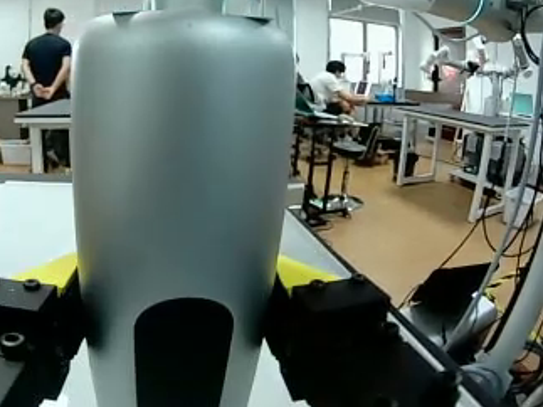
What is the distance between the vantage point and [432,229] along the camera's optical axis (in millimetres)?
2466

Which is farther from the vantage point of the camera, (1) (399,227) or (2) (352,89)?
(2) (352,89)

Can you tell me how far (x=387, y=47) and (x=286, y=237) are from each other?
6.038m

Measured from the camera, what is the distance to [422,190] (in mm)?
3314

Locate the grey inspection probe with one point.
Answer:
(184, 241)

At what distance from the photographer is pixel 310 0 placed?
16.242 feet

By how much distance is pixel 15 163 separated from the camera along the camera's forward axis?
10.084ft

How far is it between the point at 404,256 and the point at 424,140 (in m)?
4.321

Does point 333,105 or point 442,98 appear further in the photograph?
point 442,98

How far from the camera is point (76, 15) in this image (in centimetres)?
409.5

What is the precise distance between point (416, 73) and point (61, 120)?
19.569ft

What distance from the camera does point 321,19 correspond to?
5105mm

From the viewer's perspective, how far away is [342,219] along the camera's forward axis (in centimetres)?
265.4

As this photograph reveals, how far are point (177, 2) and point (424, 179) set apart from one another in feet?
11.862

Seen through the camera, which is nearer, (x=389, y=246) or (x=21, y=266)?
(x=21, y=266)

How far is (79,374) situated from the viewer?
0.790 feet

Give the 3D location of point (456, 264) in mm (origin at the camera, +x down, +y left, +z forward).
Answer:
(424, -1151, 1964)

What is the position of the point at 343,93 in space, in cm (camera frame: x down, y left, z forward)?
(-126.2, -90.4, 407.2)
